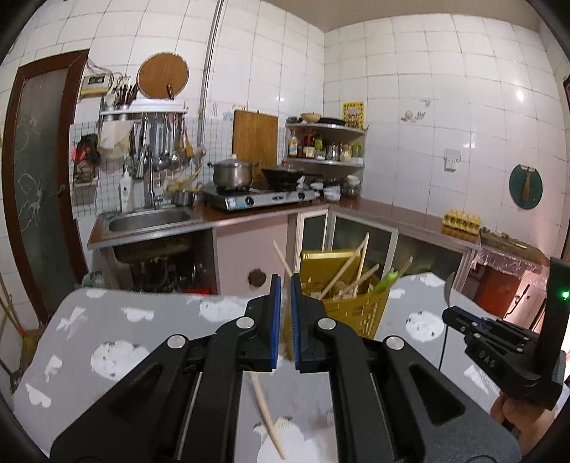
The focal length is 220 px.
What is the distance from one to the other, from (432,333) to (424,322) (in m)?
0.039

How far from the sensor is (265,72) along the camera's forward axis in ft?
5.143

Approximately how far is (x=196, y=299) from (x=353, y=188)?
1.784 meters

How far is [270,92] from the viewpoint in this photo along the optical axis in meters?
1.663

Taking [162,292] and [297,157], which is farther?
[297,157]

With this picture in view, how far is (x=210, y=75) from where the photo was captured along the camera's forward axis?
127.2 cm

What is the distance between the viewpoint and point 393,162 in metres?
1.713

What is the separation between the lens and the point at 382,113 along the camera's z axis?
5.483 ft

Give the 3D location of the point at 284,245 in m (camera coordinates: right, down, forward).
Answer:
(-0.006, 0.126, 1.498)

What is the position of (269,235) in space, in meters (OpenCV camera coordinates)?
(-0.098, 0.051, 1.366)

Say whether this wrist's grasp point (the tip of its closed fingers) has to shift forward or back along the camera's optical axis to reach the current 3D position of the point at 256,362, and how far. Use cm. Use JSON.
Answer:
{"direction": "back", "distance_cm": 7.2}

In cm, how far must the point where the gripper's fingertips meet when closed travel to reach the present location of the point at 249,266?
122.5

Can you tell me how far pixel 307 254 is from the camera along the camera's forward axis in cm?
34.8

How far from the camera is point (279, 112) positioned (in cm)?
178.8

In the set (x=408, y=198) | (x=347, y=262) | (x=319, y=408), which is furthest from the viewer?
(x=408, y=198)

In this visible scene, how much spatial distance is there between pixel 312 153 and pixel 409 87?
111.2 cm

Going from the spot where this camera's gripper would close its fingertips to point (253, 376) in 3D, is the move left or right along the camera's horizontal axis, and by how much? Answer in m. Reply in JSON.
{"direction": "left", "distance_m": 0.048}

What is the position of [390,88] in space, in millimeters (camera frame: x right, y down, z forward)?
(960, -1266, 1547)

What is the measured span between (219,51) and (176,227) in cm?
139.3

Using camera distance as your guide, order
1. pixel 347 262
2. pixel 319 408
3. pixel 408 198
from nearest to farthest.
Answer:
pixel 319 408, pixel 347 262, pixel 408 198

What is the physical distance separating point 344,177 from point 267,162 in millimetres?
772

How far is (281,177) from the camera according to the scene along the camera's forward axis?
1495 millimetres

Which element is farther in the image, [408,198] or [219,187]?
[408,198]

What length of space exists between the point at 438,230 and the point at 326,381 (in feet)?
4.031

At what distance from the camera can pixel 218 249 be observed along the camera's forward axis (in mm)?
1115

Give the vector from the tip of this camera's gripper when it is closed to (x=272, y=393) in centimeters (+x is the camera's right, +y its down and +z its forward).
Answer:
(-1.8, 20.6, 12.1)

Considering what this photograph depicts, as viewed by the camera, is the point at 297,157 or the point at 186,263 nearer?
the point at 186,263
